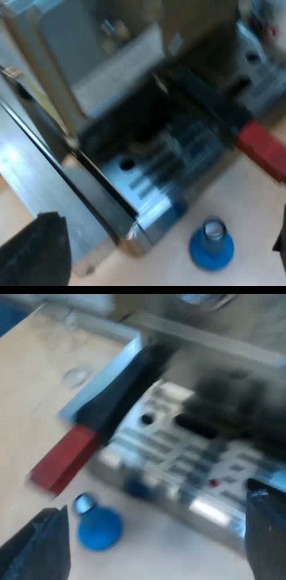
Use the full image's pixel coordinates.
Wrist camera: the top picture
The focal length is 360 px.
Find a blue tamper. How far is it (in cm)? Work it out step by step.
Pixel: (211, 245)
Edges: (196, 230), (229, 263)
Span in pixels = √((229 - 196)² + (263 - 230)²) = 47 px
Actual span ≈ 5.2 cm
Depth = focal length × actual span / span in pixels = 360 × 5.2 / 47 = 39.8 cm
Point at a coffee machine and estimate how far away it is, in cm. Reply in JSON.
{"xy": [43, 161], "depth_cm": 43.4}
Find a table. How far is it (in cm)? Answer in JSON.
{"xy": [251, 202], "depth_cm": 44.7}
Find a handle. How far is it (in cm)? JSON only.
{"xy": [227, 119], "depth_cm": 26.9}
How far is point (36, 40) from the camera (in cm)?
17.1
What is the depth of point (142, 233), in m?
0.387
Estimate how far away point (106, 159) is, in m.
0.422
